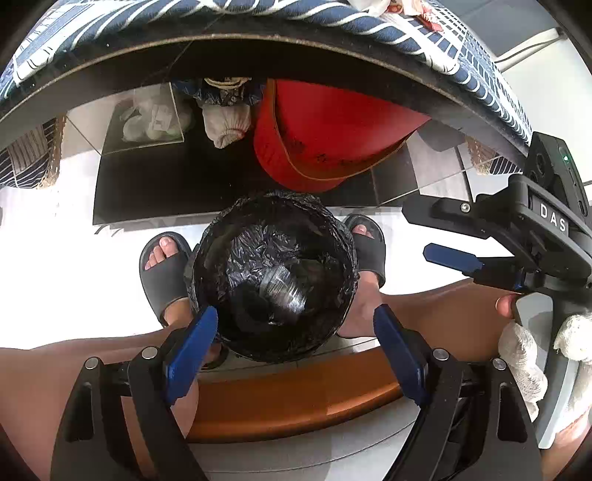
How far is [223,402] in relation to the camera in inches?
8.23

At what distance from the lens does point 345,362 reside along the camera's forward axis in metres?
0.296

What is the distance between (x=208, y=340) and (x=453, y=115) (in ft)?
0.659

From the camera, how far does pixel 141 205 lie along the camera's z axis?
346 mm

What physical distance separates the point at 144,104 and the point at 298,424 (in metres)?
0.493

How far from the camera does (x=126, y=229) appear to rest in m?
0.383

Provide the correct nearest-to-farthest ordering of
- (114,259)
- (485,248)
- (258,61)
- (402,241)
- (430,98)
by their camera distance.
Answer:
(258,61)
(430,98)
(114,259)
(402,241)
(485,248)

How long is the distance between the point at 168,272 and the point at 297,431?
0.332 meters

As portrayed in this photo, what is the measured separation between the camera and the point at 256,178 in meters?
0.414

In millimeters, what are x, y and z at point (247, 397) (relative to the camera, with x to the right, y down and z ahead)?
(-58, 176, 222)

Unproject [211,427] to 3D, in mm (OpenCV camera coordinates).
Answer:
(-84, 178, 162)

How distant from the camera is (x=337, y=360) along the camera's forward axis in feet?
0.998

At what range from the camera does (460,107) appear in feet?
0.319

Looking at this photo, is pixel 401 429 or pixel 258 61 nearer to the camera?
pixel 258 61

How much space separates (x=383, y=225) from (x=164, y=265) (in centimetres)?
50.3

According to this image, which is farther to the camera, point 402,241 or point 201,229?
point 402,241

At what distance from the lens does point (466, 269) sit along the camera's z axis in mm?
163
